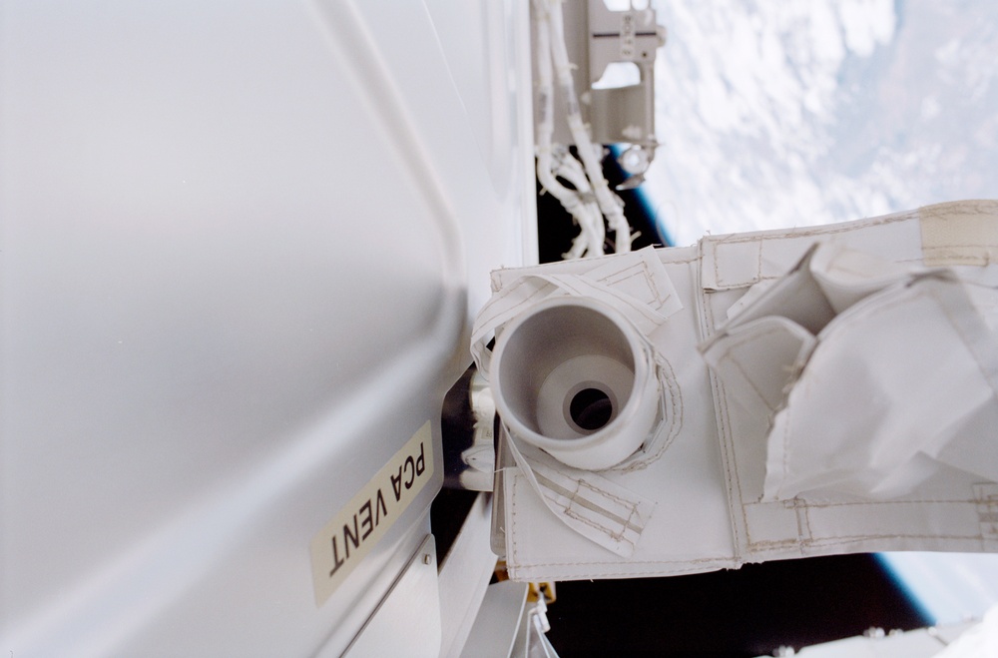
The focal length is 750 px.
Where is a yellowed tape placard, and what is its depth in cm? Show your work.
Pixel: (369, 513)
Opposite edges: (315, 603), (431, 431)
Apparent span = √((431 - 315)² + (603 - 431)²) = 207 px
Physical span ≈ 12.5 cm
Distance = focal length · physical span / apparent span = 750 · 12.5 / 207 = 45.3 cm
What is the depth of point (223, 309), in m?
0.359
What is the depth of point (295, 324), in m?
0.402
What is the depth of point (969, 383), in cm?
36.2
